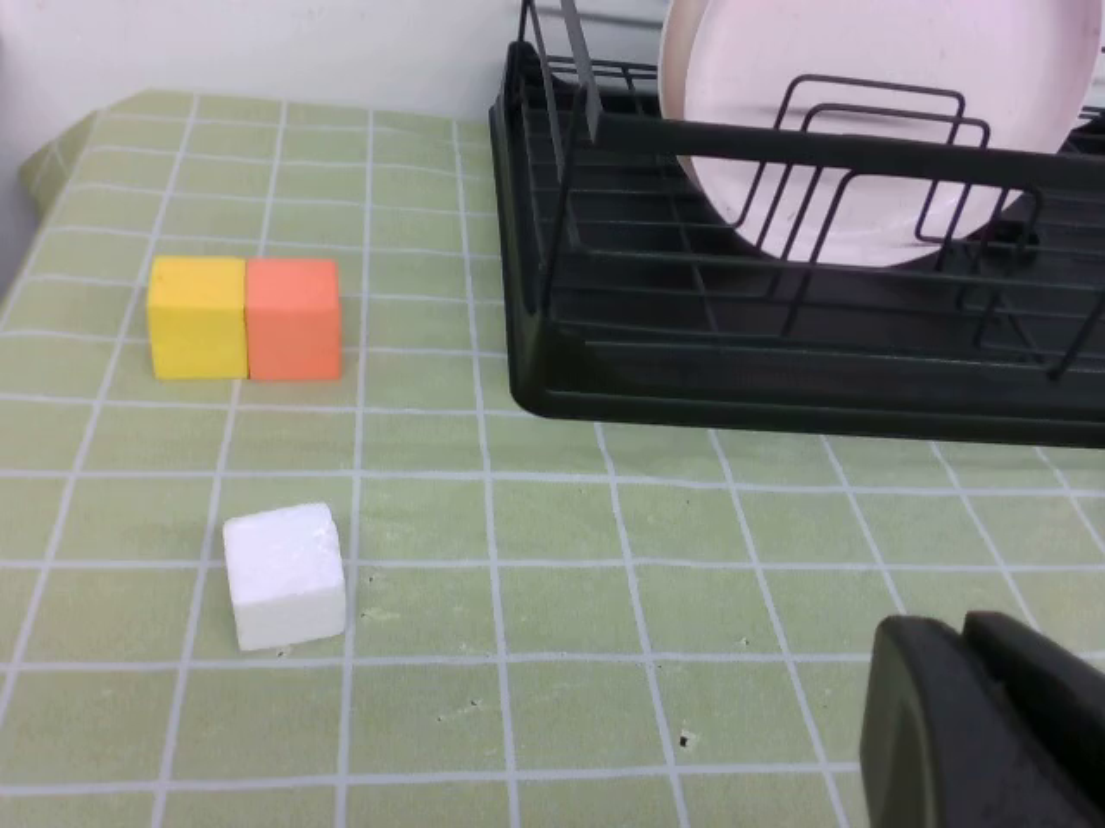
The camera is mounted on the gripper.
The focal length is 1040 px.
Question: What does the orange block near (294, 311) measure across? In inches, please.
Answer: 1.4

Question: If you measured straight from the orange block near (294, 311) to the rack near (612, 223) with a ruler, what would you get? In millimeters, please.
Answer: 188

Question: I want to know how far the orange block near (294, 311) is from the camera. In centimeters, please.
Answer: 41.0

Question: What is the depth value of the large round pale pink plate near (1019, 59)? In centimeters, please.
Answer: 49.9

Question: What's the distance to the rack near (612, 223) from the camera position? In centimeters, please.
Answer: 53.0

